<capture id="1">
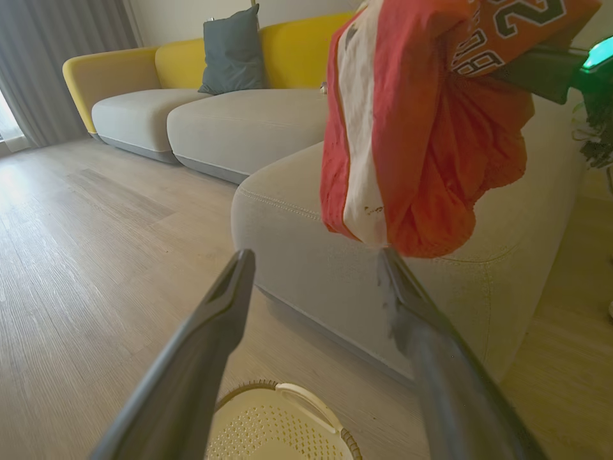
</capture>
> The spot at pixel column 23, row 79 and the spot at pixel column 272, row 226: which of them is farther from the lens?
the spot at pixel column 23, row 79
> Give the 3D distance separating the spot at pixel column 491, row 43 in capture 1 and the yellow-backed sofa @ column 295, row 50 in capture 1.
approx. 1.58 metres
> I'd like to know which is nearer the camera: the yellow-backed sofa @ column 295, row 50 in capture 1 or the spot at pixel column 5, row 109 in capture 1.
the yellow-backed sofa @ column 295, row 50 in capture 1
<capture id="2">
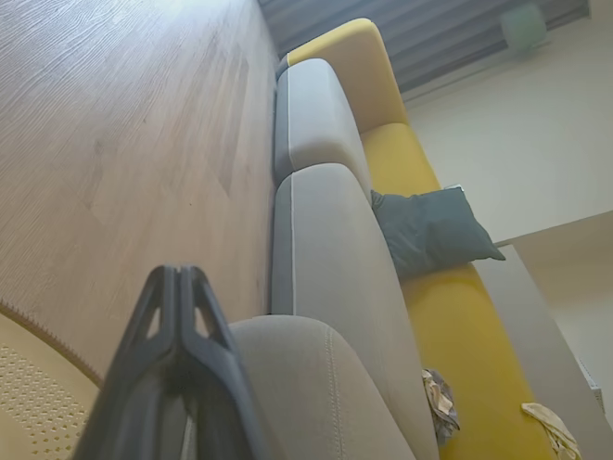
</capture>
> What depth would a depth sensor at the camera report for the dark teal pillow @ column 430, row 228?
approx. 2.00 metres
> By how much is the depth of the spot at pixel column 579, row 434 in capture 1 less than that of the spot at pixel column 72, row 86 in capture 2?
0.32 metres
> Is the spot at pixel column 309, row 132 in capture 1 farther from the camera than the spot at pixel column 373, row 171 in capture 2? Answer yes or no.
no
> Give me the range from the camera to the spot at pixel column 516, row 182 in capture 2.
approx. 2.64 metres
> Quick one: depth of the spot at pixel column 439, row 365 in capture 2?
approx. 1.66 metres
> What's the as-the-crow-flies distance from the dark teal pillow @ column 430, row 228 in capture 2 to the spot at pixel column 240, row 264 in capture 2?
approx. 0.95 metres
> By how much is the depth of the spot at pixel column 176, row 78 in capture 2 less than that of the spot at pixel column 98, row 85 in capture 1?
0.93 metres
